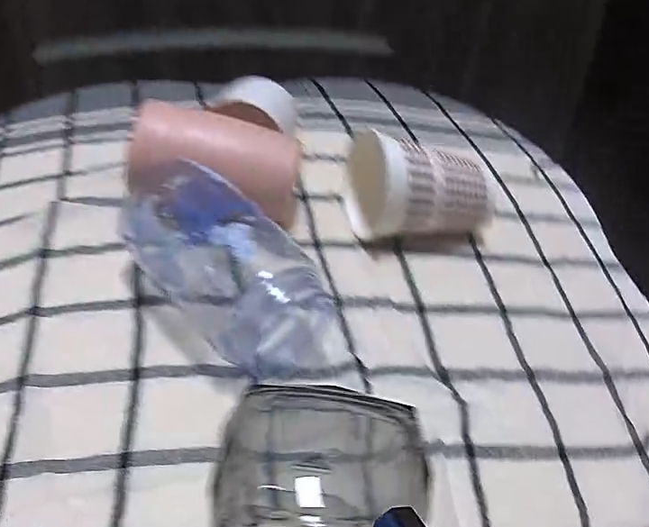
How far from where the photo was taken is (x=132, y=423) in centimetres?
24.0

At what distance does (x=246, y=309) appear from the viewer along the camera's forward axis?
0.788ft

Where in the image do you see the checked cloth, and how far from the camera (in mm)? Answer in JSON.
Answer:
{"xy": [49, 340], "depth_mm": 267}

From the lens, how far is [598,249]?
423 millimetres

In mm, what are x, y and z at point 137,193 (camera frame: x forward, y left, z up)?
(280, 96, 39)

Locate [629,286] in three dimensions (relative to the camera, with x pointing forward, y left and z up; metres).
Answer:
(0.395, -0.246, -0.006)

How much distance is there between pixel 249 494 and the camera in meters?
0.133

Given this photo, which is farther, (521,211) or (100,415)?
(521,211)

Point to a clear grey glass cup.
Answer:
(315,495)

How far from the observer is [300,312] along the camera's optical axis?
0.809 feet

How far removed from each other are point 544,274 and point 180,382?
26.6 cm

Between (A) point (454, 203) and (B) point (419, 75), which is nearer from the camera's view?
(A) point (454, 203)

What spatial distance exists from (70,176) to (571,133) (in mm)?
957

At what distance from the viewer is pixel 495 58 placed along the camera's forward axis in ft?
3.078

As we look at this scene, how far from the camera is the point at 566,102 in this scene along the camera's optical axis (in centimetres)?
100.3

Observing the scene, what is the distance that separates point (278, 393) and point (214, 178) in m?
0.157

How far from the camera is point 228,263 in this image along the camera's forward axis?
9.69 inches

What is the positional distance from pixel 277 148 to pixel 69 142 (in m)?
0.204

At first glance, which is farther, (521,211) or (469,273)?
(521,211)
